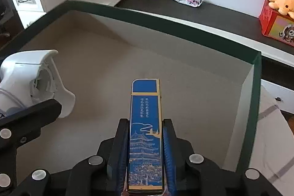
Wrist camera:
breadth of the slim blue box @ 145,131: 1.8 cm
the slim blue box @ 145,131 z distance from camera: 10.7 cm
